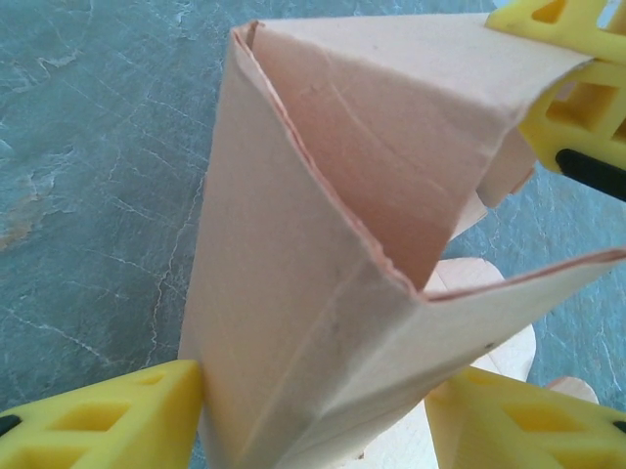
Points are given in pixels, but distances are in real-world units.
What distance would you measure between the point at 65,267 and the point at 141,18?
0.11 meters

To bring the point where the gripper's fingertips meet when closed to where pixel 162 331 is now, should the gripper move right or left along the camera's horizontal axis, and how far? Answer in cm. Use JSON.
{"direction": "left", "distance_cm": 4.8}

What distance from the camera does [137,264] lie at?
0.13 m

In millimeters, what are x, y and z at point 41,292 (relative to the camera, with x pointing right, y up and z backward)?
(-77, -16, -109)

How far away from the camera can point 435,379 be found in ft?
0.23

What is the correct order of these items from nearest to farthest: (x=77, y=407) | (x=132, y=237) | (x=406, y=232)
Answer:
(x=406, y=232) < (x=77, y=407) < (x=132, y=237)

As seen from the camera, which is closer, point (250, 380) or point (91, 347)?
point (250, 380)

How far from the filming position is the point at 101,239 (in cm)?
12.4

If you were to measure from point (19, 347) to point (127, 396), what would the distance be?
0.05 metres

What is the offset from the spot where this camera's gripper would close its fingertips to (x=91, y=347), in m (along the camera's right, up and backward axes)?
(-0.065, 0.002, -0.018)

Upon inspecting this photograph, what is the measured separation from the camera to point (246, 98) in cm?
5.2

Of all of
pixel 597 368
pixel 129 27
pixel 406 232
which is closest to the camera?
pixel 406 232

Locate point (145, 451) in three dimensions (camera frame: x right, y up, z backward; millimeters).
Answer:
(-28, -37, -65)

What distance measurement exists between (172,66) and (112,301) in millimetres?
104

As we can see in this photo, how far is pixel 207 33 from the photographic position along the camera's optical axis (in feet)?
0.60

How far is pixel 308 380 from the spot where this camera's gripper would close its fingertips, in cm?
4.1

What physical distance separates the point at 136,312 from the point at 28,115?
0.240ft

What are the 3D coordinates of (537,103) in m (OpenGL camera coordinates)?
(0.053, 0.030, -0.088)

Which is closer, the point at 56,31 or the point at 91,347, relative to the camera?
the point at 91,347

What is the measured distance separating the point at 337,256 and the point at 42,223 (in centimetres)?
11.0

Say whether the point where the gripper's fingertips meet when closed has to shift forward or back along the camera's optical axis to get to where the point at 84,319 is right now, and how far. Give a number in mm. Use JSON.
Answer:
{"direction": "forward", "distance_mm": 20}

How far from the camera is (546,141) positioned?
89mm

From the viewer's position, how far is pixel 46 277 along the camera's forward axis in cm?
11.1

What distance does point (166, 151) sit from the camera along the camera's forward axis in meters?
0.15

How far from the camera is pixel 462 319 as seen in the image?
0.153 ft

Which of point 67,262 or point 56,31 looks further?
point 56,31

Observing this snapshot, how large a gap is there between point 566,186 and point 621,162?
0.39 metres
